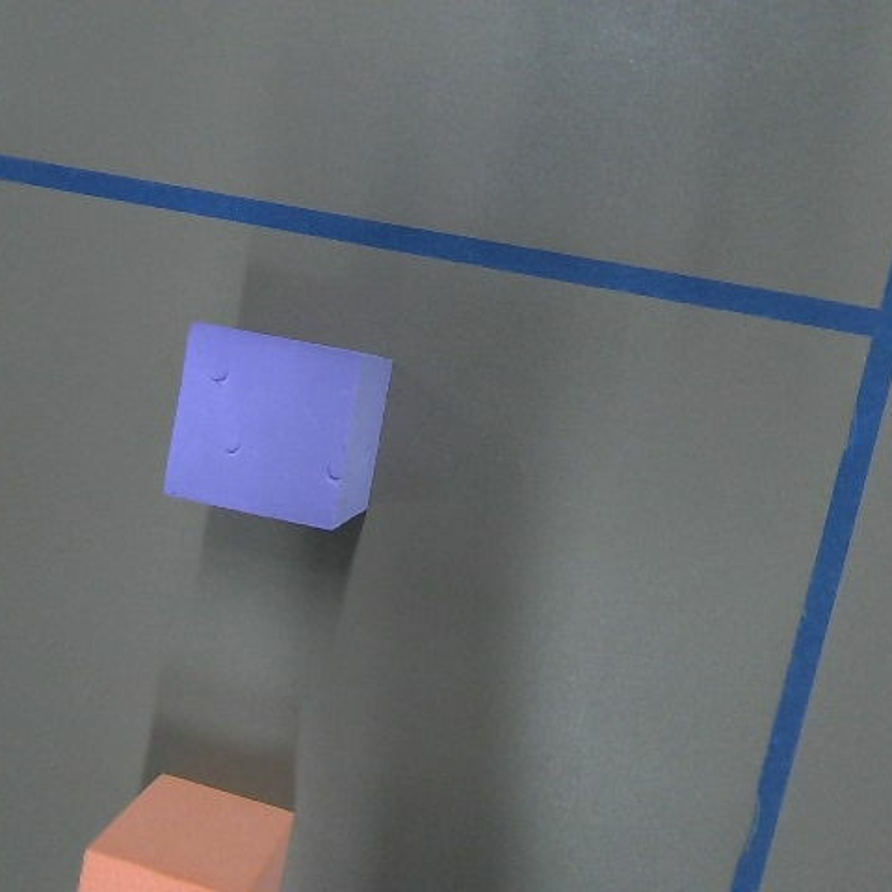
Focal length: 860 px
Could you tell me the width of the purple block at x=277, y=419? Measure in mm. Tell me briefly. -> Width-wise, the purple block at x=277, y=419 comes in at 73 millimetres.
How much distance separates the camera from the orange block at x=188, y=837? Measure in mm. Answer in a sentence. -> The orange block at x=188, y=837 has a depth from the camera of 324 millimetres.
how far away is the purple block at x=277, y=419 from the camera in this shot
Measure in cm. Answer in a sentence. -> The range from the camera to the purple block at x=277, y=419 is 28.5 centimetres.
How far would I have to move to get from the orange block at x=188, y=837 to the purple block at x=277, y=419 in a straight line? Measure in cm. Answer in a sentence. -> The direct distance between the orange block at x=188, y=837 and the purple block at x=277, y=419 works out to 16.6 centimetres.
